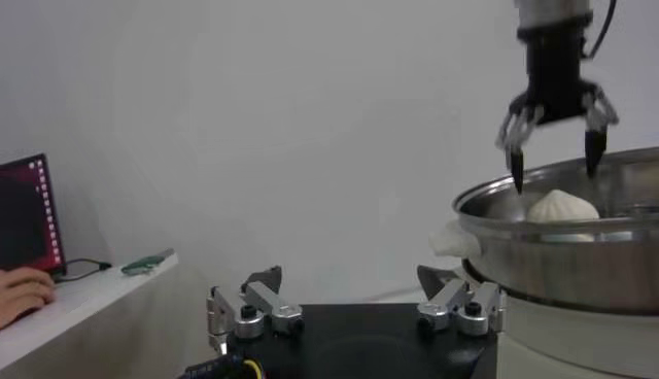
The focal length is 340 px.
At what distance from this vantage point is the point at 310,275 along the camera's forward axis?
2.406 ft

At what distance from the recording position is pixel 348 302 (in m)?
0.739

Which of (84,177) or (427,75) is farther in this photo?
(84,177)

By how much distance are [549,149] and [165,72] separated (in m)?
0.780

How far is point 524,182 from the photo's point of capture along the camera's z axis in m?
0.467

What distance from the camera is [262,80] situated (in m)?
0.680

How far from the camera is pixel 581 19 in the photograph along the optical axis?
33.7cm

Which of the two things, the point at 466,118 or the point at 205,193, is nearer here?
the point at 466,118

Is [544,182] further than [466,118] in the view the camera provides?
No

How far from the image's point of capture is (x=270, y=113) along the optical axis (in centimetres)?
68.8

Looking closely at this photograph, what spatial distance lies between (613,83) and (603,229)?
1.779 ft

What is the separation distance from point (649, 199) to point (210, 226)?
2.397 ft

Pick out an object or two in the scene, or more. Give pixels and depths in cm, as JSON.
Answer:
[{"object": "steamer", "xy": [577, 257], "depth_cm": 26.1}]

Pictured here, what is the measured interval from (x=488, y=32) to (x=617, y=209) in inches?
15.03

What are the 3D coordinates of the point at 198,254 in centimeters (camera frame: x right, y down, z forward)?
(-29.0, 13.1, 74.7)

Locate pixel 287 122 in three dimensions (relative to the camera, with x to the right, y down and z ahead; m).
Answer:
(-0.085, -0.148, 0.688)

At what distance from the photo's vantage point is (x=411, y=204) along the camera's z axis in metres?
0.691

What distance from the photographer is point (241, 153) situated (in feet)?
2.315
